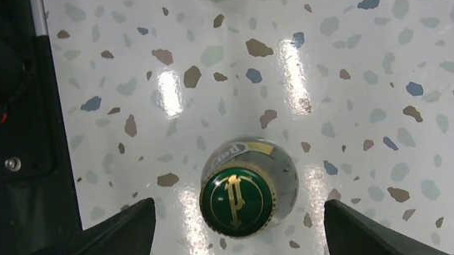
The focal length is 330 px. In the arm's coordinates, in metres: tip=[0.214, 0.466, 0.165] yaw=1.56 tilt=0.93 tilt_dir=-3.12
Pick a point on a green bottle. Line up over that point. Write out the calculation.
Green bottle: at (250, 182)
Going straight down, the gripper lands at: (238, 206)
Gap right in the picture ≈ 0.006 m
Gap up in the picture ≈ 0.011 m
Picture right, in the arm's axes = (cos(yaw), sin(yaw)) = (cos(1.56), sin(1.56)) = (0.011, 1.000)
Picture up, in the arm's axes = (-sin(yaw), cos(yaw)) = (-1.000, 0.011)
Move = gap right × picture right + gap up × picture up = 0.006 × (0.011, 1.000) + 0.011 × (-1.000, 0.011) = (-0.011, 0.006) m
New position = tip + move = (0.214, 0.466) + (-0.011, 0.006) = (0.203, 0.472) m
Distance to move = √((-0.011)² + 0.006²) = 0.013 m
Lined up already (within 0.02 m)? 0.013 < 0.02, so yes
